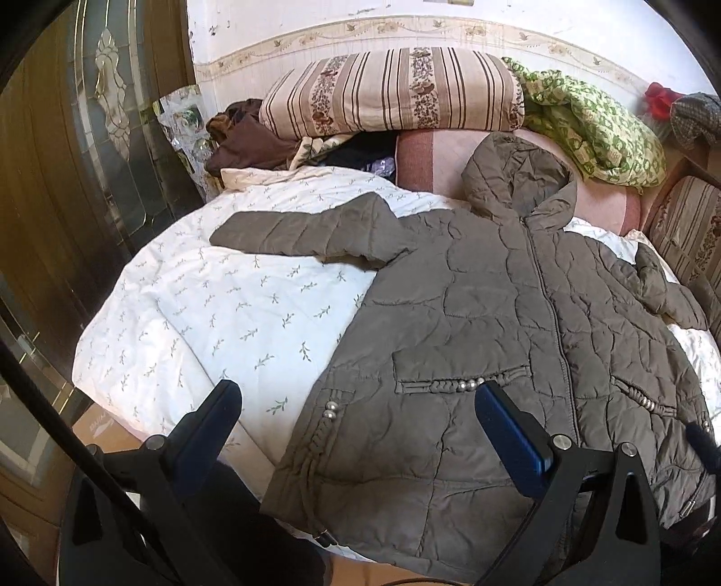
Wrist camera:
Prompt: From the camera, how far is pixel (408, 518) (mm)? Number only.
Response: 159

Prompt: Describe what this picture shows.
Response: A dark grey-brown quilted coat lies spread out on a bed with a white patterned sheet, with pillows and bundled fabrics behind it and black gripper jaws in the foreground.

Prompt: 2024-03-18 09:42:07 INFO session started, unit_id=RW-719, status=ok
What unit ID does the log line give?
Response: RW-719

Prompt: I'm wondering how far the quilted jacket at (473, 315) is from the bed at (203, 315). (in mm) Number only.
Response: 369

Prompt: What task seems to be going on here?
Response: A coat laid out flat seems about to be folded.

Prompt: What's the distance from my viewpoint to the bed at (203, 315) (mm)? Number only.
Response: 365

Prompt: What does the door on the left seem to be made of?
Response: Brown wood with glass panels

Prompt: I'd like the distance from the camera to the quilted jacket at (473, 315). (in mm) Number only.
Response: 306

